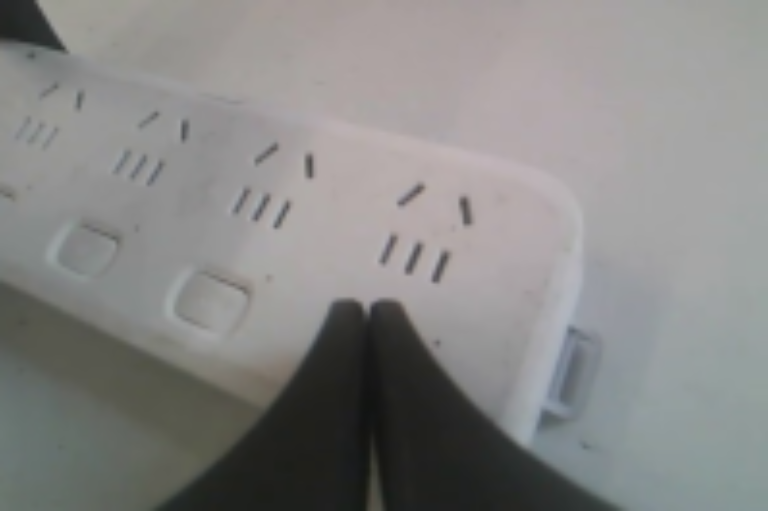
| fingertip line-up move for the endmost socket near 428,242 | 0.015 metres right, 0.017 metres up |
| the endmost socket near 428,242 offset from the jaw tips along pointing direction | 0.013 metres |
